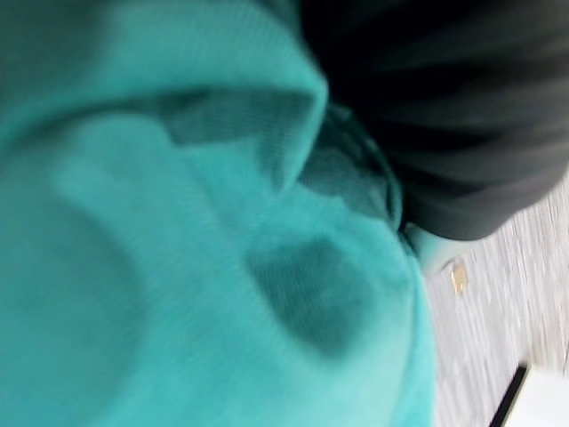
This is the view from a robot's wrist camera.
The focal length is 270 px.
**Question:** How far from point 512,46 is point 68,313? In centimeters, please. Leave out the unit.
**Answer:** 12.0

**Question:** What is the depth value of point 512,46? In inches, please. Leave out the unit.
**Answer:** 2.2

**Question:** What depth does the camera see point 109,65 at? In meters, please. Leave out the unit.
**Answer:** 0.072

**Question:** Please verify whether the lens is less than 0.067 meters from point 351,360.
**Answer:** No

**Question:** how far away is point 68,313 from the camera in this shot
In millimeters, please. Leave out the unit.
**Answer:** 68

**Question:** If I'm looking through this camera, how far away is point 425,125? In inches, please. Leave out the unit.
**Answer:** 2.9

